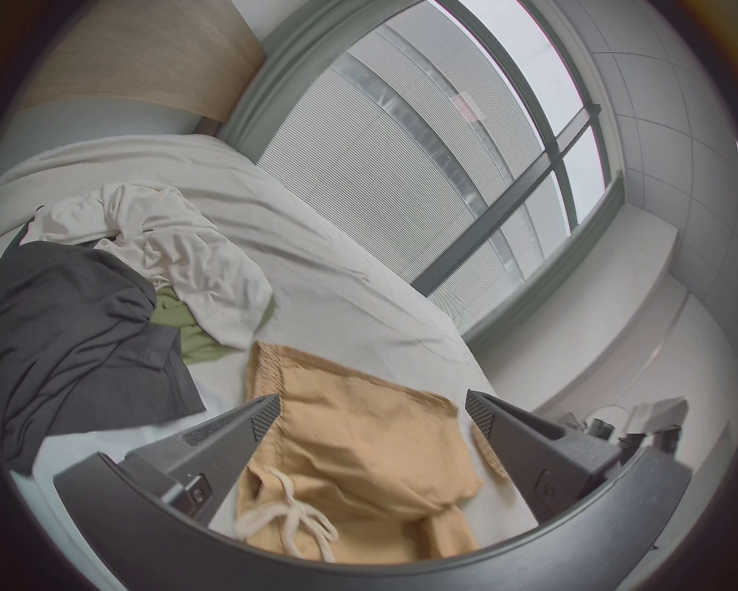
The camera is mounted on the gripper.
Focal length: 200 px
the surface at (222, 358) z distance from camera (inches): 7
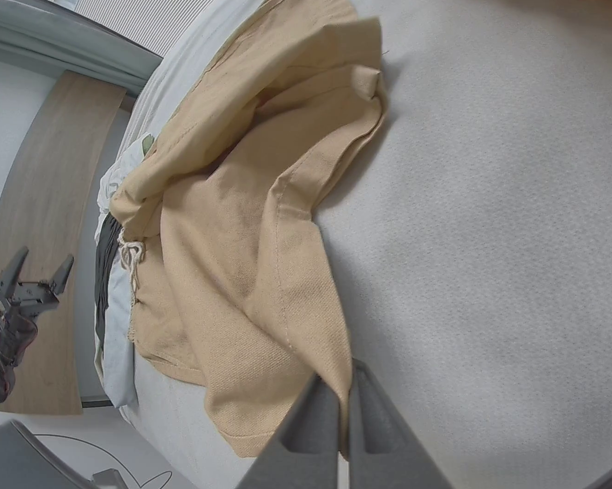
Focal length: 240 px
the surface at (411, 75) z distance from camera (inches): 4
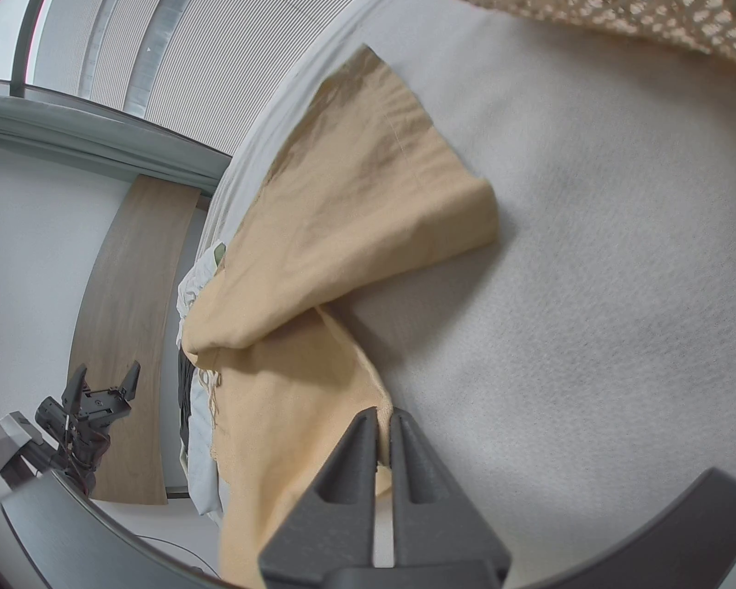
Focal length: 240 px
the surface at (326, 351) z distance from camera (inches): 5
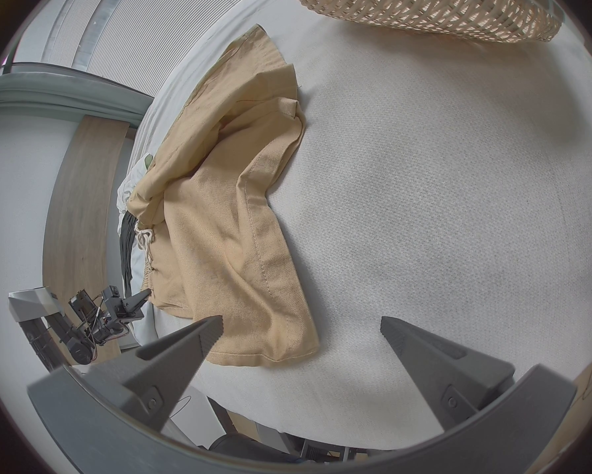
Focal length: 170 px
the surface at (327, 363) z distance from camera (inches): 4
